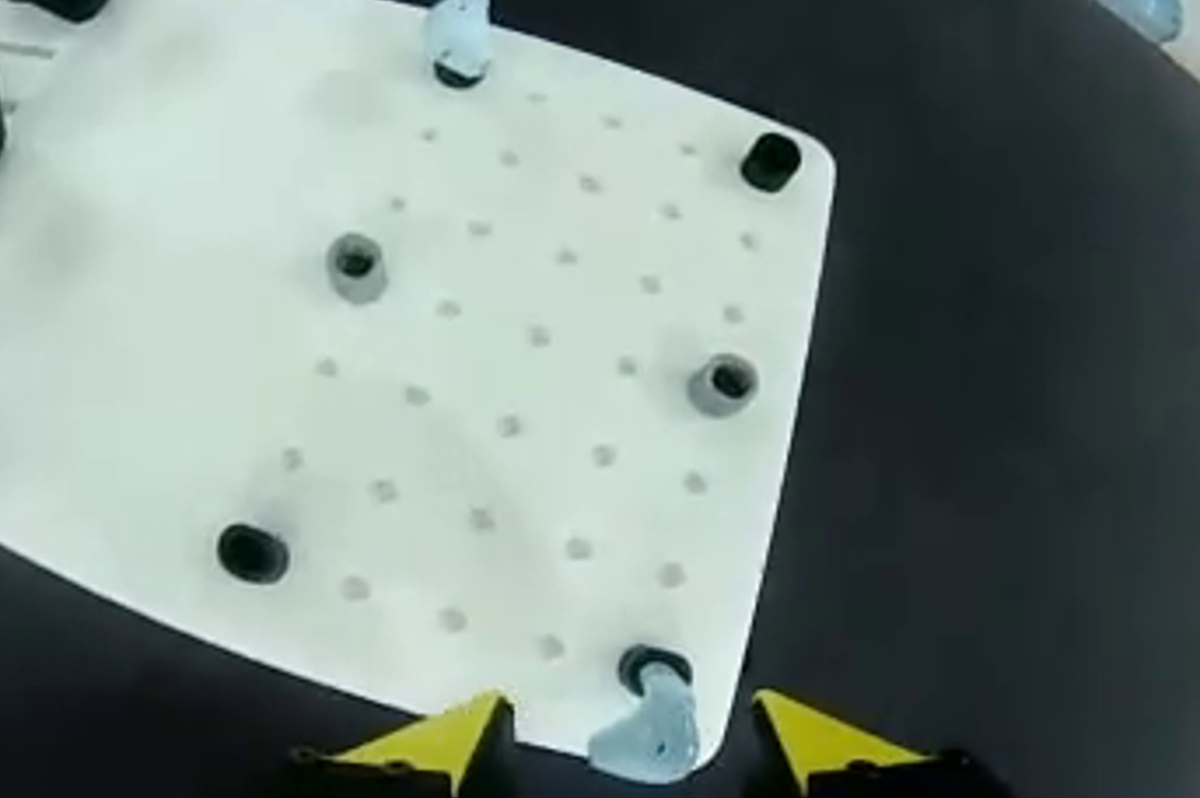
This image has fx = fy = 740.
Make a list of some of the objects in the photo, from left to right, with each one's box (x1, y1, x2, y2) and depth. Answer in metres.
gray cylindrical peg: [325, 234, 388, 304], 0.140 m
light blue plastic part: [588, 665, 700, 784], 0.111 m
gray cylindrical peg: [689, 354, 759, 416], 0.157 m

